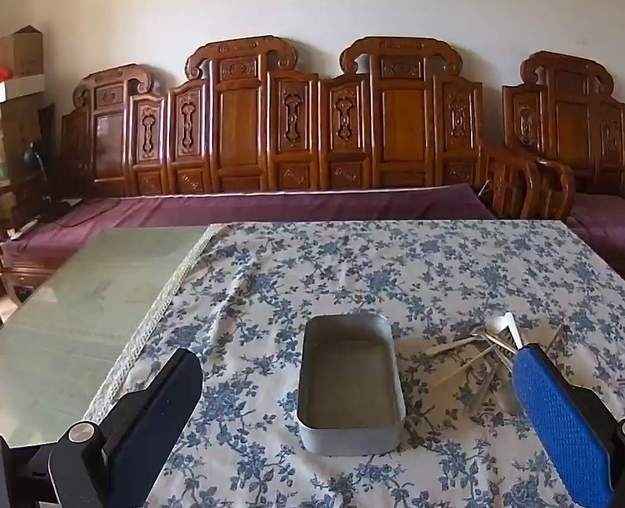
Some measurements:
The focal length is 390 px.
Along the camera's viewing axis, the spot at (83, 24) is 1.5 meters out.
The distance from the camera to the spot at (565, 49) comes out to 1.3 meters.
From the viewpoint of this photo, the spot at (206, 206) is 1.5 meters away.
